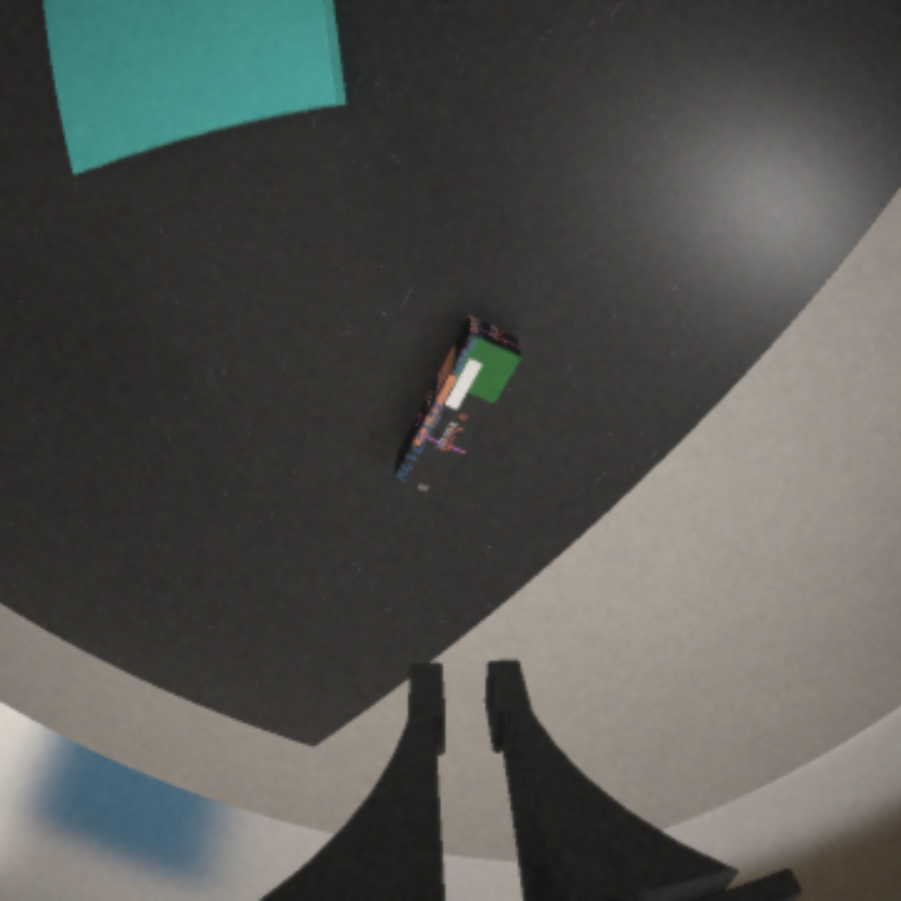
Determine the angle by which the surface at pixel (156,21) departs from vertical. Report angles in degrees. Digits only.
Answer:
90
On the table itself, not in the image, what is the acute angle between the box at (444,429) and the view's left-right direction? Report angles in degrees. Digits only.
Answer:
64
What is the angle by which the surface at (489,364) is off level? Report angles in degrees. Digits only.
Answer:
0
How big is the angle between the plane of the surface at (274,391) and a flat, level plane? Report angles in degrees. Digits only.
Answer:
0
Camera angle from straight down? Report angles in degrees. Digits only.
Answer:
36
